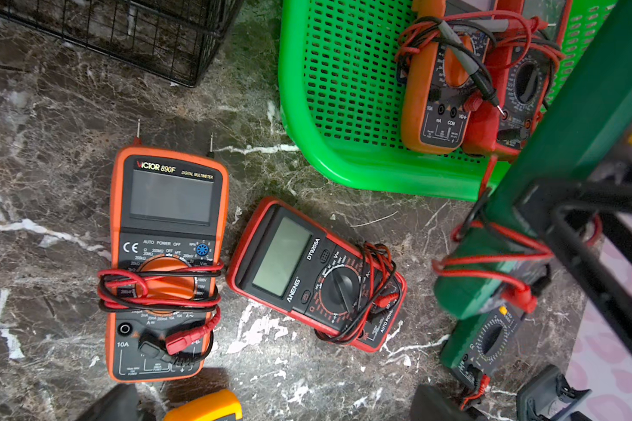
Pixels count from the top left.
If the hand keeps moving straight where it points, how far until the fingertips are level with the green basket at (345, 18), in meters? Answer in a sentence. The forward distance from the fingertips along the approach axis to the green basket at (345, 18) is 0.265 meters.
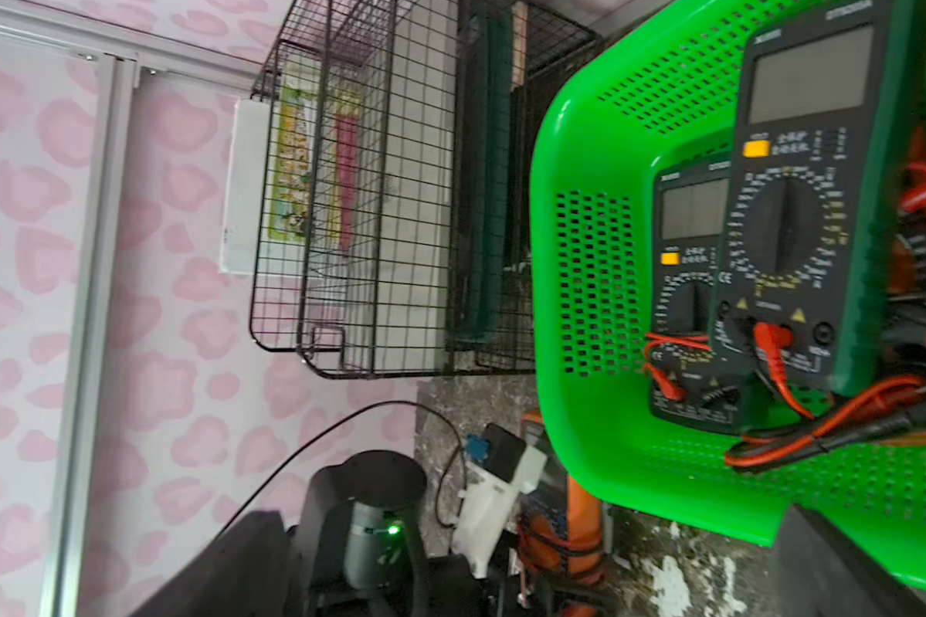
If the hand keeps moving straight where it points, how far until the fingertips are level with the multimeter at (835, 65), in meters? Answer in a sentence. The forward distance from the fingertips along the approach axis to the multimeter at (835, 65) is 0.186 meters.
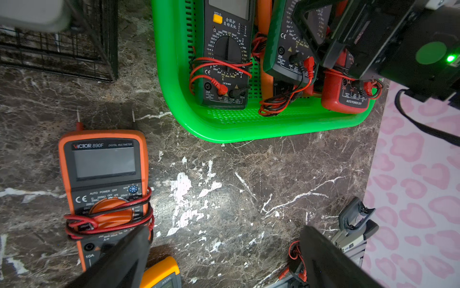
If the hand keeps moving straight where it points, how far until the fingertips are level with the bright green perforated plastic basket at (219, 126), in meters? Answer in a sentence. The forward distance from the fingertips along the approach axis to the bright green perforated plastic basket at (219, 126) is 0.104 meters.
